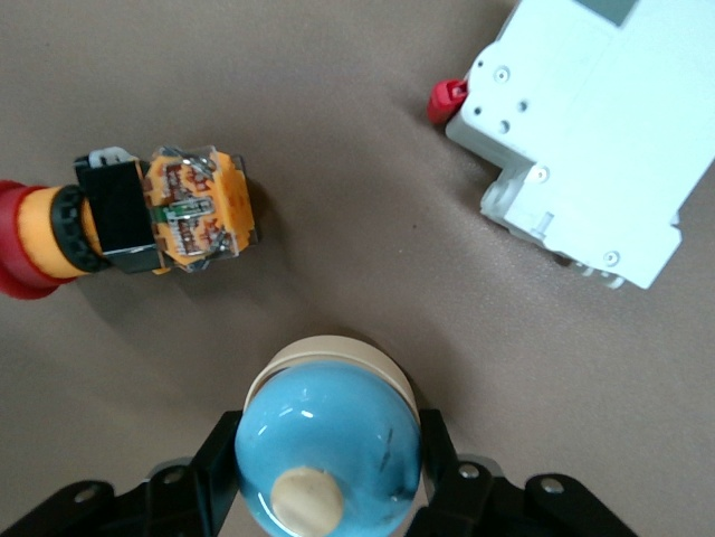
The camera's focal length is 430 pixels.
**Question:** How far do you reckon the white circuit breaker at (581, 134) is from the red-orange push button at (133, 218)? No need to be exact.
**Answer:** about 0.12 m

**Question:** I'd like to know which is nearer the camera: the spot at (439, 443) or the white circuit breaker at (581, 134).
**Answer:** the white circuit breaker at (581, 134)

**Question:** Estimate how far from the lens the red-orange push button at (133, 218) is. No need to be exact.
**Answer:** about 0.13 m

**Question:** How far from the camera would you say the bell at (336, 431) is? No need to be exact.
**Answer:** about 0.12 m

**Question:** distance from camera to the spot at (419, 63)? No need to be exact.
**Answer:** about 0.14 m

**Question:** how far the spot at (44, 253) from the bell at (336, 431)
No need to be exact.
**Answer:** about 0.10 m

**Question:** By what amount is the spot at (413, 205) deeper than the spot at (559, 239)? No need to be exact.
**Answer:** about 0.04 m

